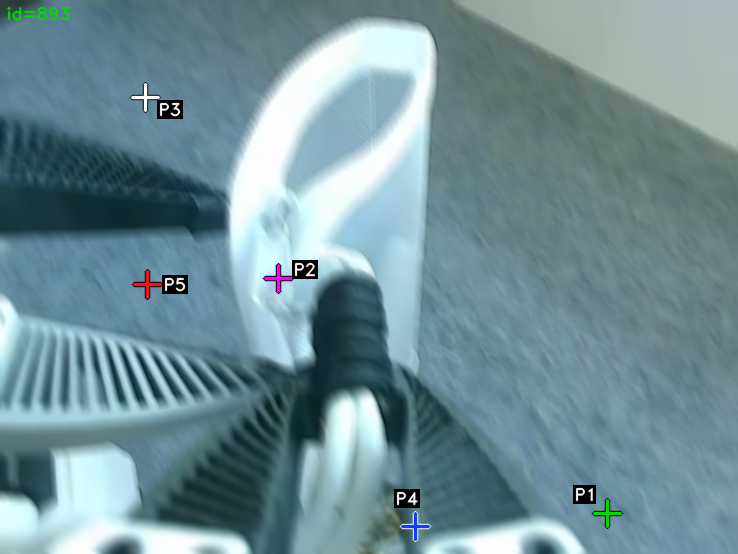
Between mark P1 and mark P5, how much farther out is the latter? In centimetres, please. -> 7.4
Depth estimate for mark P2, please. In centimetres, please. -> 13.7
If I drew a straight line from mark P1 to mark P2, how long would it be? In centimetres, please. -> 25.6
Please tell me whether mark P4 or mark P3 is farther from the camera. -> mark P3
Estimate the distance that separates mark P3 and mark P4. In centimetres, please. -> 48.9
